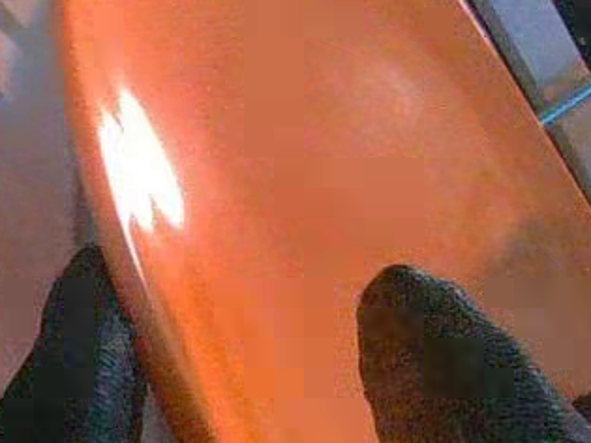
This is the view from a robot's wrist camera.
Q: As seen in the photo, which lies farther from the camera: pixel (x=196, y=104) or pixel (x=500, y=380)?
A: pixel (x=196, y=104)
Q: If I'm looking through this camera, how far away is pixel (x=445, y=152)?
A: approximately 0.247 m
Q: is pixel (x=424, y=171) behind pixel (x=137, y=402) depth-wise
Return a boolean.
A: true
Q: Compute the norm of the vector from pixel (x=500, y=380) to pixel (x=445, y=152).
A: approximately 0.177 m
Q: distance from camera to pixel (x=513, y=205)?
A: approximately 0.263 m
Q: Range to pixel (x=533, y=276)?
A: approximately 0.257 m
